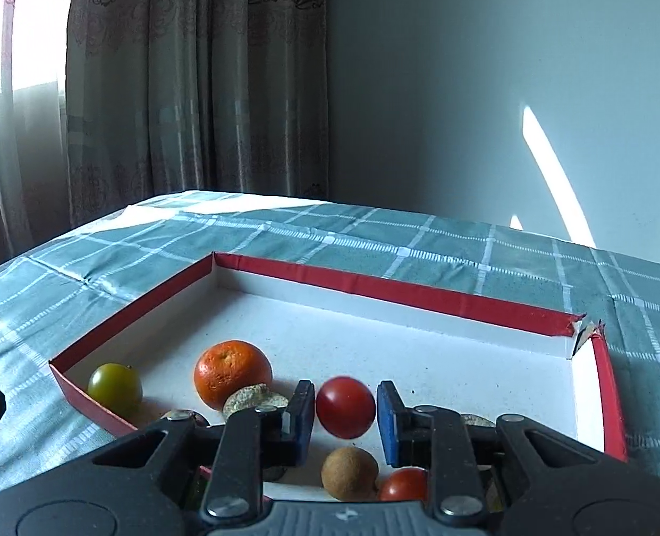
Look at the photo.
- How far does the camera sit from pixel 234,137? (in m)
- From where the picture was taken, pixel 234,137 is about 1.031 m away.
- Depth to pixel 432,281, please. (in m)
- Pixel 432,281 lies at roughly 0.378 m from the camera.
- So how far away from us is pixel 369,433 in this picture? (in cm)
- The depth of pixel 369,433 is 20.6 cm.
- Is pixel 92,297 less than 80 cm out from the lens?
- yep
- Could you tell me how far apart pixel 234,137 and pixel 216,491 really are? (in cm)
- In the real scene, pixel 234,137 and pixel 216,491 are separated by 107.9 cm, point to point.
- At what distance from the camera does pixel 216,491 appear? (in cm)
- The depth of pixel 216,491 is 5.8 cm.
